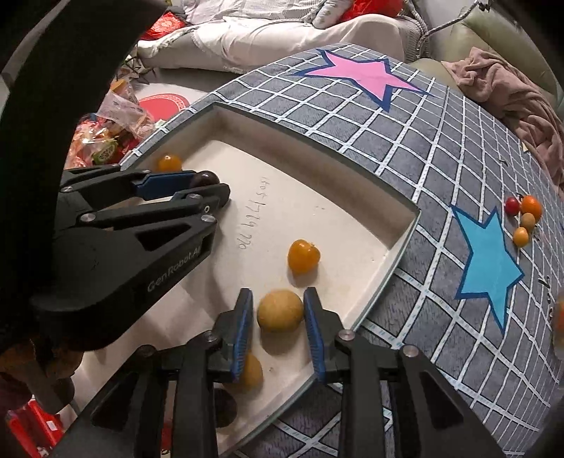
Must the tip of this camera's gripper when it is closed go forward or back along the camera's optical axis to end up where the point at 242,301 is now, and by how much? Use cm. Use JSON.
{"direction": "back", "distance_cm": 2.4}

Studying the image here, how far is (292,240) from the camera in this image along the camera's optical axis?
0.486ft

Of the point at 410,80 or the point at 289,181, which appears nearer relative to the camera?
the point at 289,181

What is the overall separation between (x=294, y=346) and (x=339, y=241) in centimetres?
7.5

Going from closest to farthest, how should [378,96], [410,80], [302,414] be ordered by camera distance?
1. [302,414]
2. [378,96]
3. [410,80]

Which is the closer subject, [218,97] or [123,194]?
[123,194]

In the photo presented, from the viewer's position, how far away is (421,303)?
0.123 meters

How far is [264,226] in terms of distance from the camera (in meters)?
0.154

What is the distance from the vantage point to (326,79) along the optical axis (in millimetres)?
243

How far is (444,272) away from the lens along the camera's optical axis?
13.0cm

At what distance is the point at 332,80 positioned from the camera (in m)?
0.242

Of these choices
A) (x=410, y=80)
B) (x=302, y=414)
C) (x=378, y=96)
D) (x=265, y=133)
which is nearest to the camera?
(x=302, y=414)

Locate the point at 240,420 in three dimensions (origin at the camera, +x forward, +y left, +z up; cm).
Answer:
(10.3, 2.3, -11.5)

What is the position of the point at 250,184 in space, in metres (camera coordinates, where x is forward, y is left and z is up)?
(0.170, 0.021, 0.045)

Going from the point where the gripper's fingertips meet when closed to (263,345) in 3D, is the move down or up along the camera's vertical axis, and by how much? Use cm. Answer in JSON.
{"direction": "down", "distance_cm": 2.8}

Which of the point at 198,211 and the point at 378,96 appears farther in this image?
the point at 378,96

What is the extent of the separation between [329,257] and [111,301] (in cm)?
12.6

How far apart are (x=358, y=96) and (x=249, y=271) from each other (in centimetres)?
25.7

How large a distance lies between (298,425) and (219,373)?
0.287ft

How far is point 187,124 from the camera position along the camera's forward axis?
0.175 m

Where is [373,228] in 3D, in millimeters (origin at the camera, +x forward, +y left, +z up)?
(146, -70, 9)

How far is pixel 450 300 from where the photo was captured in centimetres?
12.1

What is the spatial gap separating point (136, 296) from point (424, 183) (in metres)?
0.221

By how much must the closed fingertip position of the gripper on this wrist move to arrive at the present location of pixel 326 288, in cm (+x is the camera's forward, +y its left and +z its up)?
(0.5, -3.0, 0.6)

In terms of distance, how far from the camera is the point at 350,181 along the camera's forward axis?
142 mm

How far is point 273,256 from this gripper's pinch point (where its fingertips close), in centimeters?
3.0

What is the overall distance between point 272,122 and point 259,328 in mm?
153
